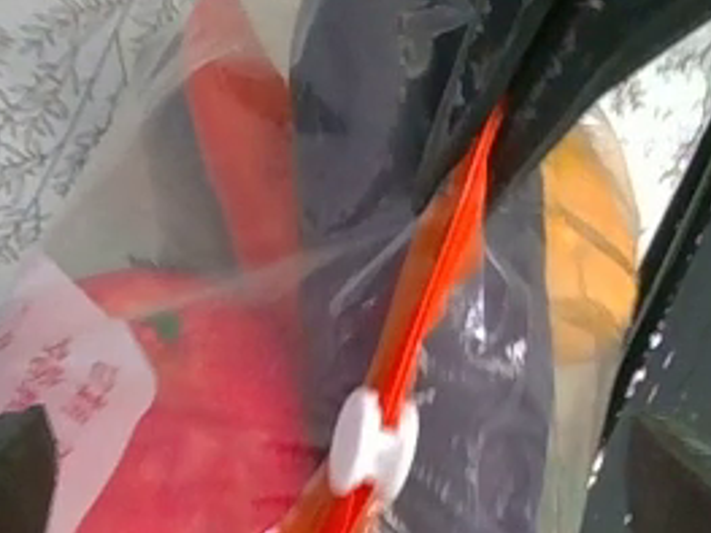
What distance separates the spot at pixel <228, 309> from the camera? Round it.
20 centimetres
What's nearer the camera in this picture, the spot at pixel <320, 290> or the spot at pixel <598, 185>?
The spot at pixel <320, 290>
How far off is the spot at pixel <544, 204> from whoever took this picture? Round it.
21 centimetres
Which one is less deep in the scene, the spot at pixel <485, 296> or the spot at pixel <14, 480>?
The spot at pixel <14, 480>
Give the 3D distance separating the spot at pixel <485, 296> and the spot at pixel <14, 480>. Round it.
9 centimetres
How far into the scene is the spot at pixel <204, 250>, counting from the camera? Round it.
21 centimetres
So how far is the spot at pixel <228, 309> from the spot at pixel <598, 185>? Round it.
8 centimetres
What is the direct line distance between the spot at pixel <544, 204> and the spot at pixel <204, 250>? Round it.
6 centimetres
